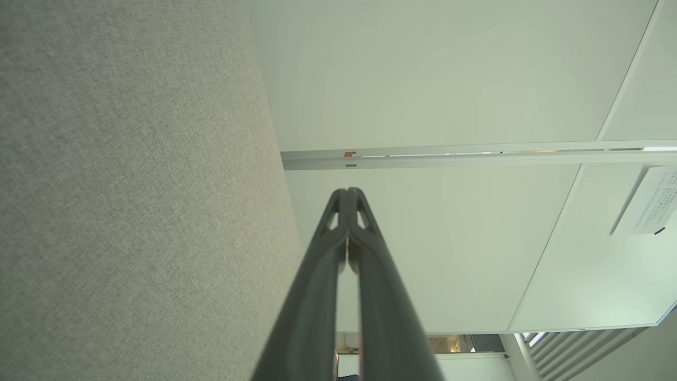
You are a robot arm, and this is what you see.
Prompt: How far are the point at (425, 160) and the point at (418, 76) from each other? Answer in mm. Roughly is fine. Number only.
Response: 244

Prompt: Guess how far the point at (318, 143) is from the lens. Answer in mm. Roughly is fine. Number only.
Response: 796

Prompt: If I'm looking through this camera, how far away is the point at (425, 160)? Answer in mm. Roughly is fine. Number only.
Response: 778

Prompt: Quick one: the point at (493, 35) nearer the lens than the point at (195, 344)? Yes or no?
Response: No.

Prompt: Compute the norm of the vector from the point at (493, 35) to the point at (312, 111). Answer in mm. Roughly is fine. Number only.
Response: 488

Prompt: What distance is the point at (418, 76) from the camera at? Answer in mm. Roughly is fine. Number only.
Response: 665

